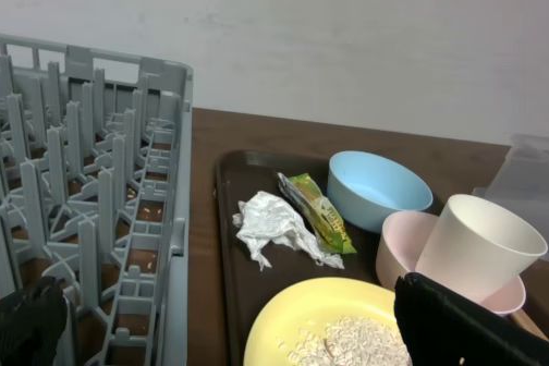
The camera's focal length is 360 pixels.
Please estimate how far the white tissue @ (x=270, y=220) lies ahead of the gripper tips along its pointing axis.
approx. 21.6 centimeters
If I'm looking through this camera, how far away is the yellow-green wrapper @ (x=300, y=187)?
approx. 42.7 centimeters
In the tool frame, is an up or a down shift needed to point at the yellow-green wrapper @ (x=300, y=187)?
down
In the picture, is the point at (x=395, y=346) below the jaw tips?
yes
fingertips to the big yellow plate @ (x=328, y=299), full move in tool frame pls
8.6 centimeters right, then 15.3 centimeters down, then 14.6 centimeters forward
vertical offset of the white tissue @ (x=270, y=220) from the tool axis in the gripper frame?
12.2 centimeters down
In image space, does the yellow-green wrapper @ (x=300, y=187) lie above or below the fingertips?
above
